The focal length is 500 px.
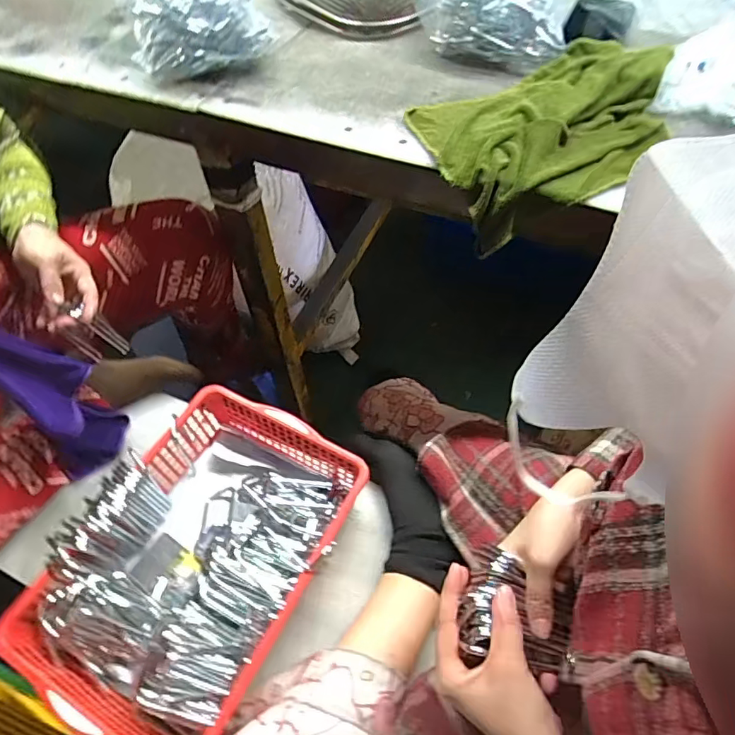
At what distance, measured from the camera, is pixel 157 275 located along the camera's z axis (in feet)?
2.442

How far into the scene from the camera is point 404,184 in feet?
1.828

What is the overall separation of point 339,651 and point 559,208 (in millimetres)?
501

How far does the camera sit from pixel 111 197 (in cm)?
104.6

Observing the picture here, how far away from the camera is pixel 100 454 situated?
2.290ft

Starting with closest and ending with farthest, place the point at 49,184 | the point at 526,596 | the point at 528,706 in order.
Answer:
the point at 528,706
the point at 526,596
the point at 49,184

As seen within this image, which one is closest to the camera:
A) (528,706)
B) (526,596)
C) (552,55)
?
(528,706)

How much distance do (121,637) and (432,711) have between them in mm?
355

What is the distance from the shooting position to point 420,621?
540 mm

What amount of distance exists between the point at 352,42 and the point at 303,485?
590 millimetres

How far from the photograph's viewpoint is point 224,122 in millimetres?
579

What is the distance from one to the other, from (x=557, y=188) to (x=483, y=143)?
88 mm

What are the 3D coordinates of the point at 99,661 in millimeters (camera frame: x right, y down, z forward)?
(-300, 329, 553)

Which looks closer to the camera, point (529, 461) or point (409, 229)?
point (529, 461)

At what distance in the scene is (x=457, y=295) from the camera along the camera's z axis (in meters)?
1.439

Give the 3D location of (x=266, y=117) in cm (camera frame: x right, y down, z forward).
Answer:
(-11.6, -28.7, 56.9)

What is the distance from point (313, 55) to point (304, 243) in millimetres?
519

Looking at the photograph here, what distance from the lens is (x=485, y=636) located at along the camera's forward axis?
396 mm

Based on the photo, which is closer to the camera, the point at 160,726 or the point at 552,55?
the point at 160,726

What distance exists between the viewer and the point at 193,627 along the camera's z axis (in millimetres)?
536

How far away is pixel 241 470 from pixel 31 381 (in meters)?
0.275

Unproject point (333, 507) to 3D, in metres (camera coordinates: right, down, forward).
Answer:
(-0.044, 0.178, 0.631)

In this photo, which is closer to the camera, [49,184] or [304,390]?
[49,184]
